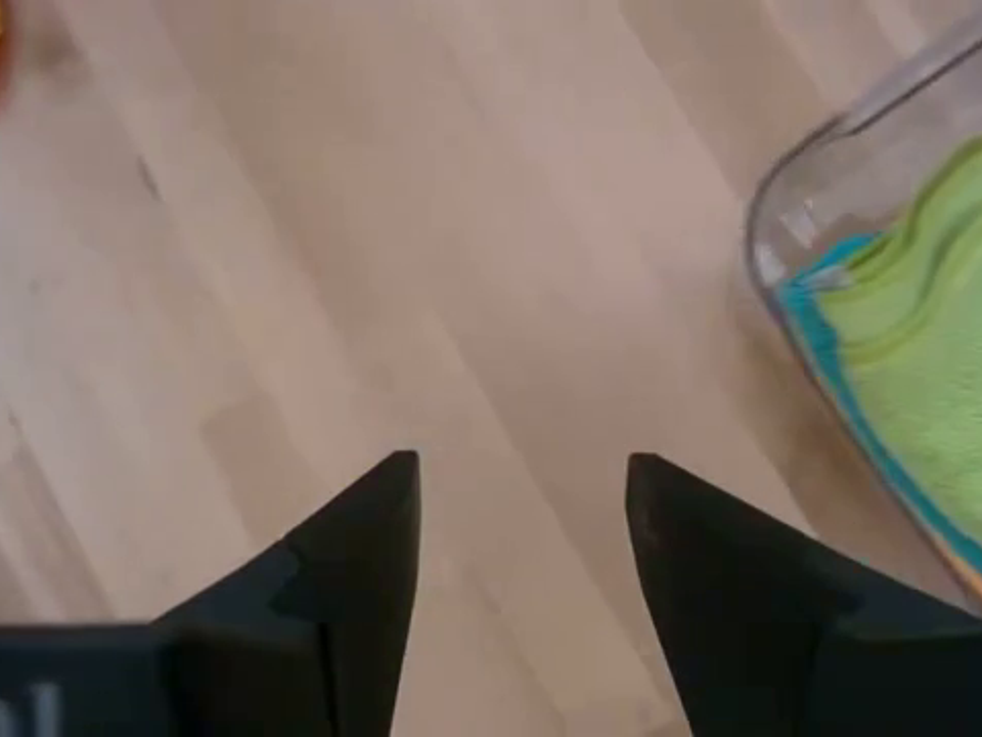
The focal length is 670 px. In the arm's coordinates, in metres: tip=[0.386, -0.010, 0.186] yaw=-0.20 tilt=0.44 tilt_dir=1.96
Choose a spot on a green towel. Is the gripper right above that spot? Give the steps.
Green towel: pixel (978, 310)
Where the gripper would land: (611, 415)
Gap right in the picture ≈ 0.112 m
Gap up in the picture ≈ 0.037 m
Picture right, in the arm's axes = (cos(yaw), sin(yaw)) = (cos(-0.20), sin(-0.20)) = (0.980, -0.199)
Picture up, in the arm's axes = (-sin(yaw), cos(yaw)) = (0.199, 0.980)
Move = gap right × picture right + gap up × picture up = 0.112 × (0.980, -0.199) + 0.037 × (0.199, 0.980) = (0.117, 0.014) m
Goal = tip + move = (0.386, -0.010) + (0.117, 0.014) = (0.503, 0.004) m
Distance to move = √(0.117² + 0.014²) = 0.118 m
Lined up (within 0.02 m)? 0.118 ≥ 0.02, so no
